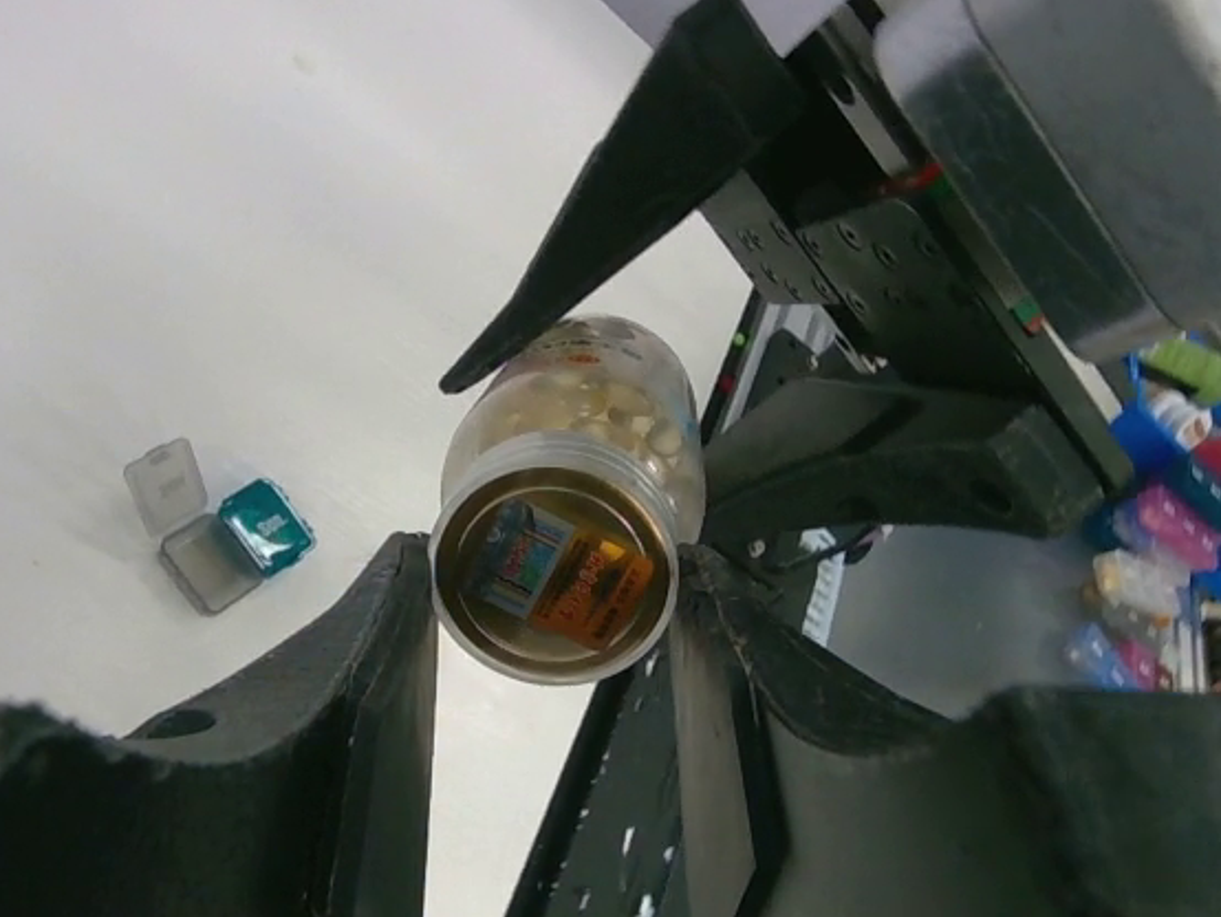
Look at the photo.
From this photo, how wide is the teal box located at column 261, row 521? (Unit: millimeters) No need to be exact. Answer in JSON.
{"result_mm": 26}
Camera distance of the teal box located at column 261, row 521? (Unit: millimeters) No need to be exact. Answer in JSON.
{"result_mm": 376}
